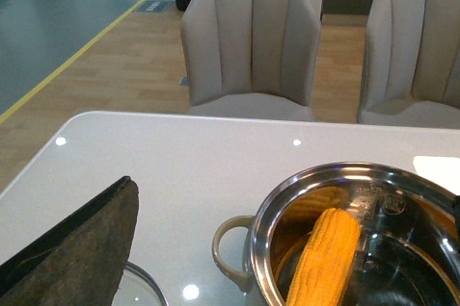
To grasp the pot at [362, 194], the jaws have to slide right.
Looking down the gripper's axis, the fingertips are behind the corn at [322, 271] by 17 centimeters.
To reach the corn at [322, 271], the hand has to go right.
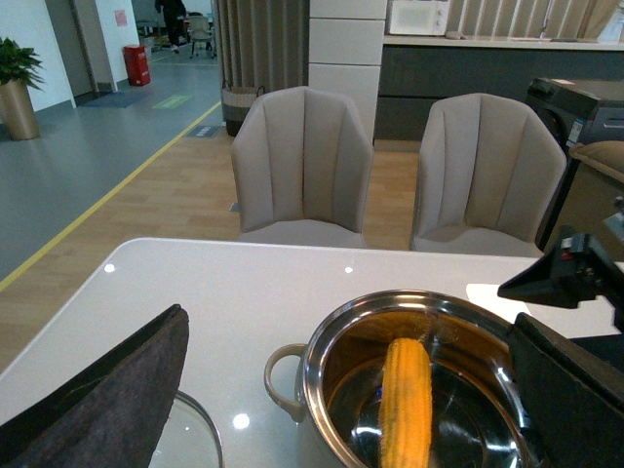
To grasp the corn at [405, 395], the jaws have to slide right.
Looking down the gripper's axis, the fingertips are behind the corn at [405, 395] by 15 centimeters.
